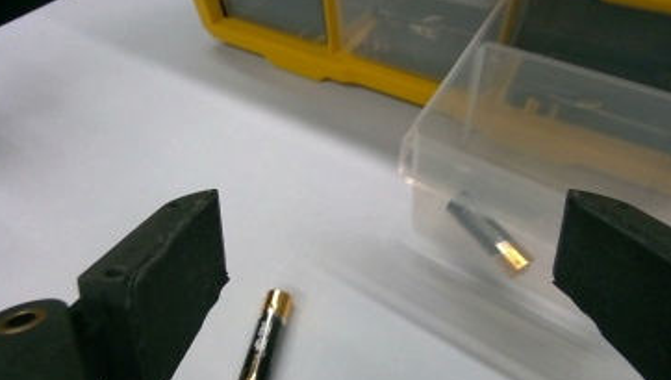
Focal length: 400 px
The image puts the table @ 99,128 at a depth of 32.1 centimetres.
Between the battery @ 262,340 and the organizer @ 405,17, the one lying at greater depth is the organizer.
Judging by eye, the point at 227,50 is 36.9 centimetres from the camera.
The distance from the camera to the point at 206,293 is 8.9 centimetres.
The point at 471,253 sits 21.9 centimetres from the camera.
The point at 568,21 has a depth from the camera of 20.9 centimetres.
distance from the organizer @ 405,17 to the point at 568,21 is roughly 9.5 centimetres
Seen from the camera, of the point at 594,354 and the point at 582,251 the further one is the point at 594,354.
